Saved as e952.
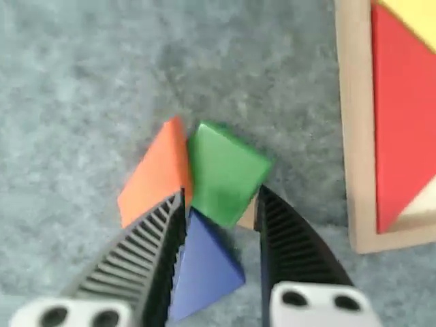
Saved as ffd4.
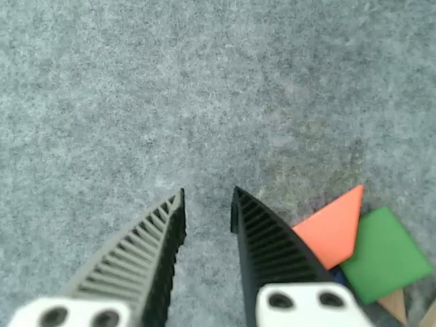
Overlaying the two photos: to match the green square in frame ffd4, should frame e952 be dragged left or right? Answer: right
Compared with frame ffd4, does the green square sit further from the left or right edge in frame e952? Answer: right
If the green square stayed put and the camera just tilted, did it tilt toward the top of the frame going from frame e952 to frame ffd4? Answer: yes
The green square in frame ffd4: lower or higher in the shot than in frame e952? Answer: lower
